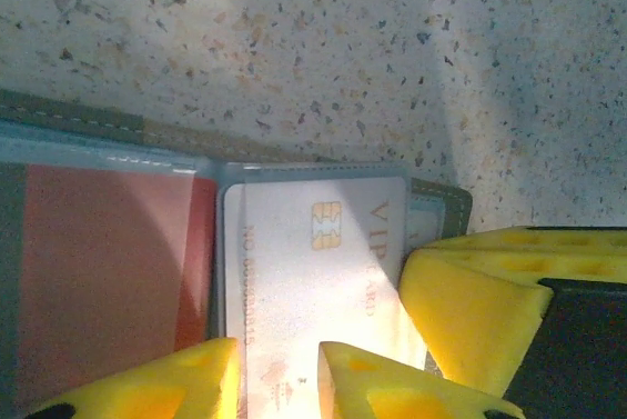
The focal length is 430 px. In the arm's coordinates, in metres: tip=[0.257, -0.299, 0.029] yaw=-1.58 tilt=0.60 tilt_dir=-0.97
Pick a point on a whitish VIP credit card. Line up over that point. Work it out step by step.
Whitish VIP credit card: at (312, 249)
Where the gripper would land: (262, 350)
Offset right in the picture ≈ 0.014 m
Offset up in the picture ≈ 0.022 m
Picture right, in the arm's axes = (cos(yaw), sin(yaw)) = (cos(-1.58), sin(-1.58)) = (-0.009, -1.000)
Picture up, in the arm's axes = (-sin(yaw), cos(yaw)) = (1.000, -0.009)
Move = offset right × picture right + offset up × picture up = 0.014 × (-0.009, -1.000) + 0.022 × (1.000, -0.009) = (0.022, -0.014) m
Goal = tip + move = (0.257, -0.299) + (0.022, -0.014) = (0.279, -0.313) m
Distance to move = √(0.022² + (-0.014)²) = 0.026 m
Already lined up (within 0.02 m)? 0.026 ≥ 0.02, so no
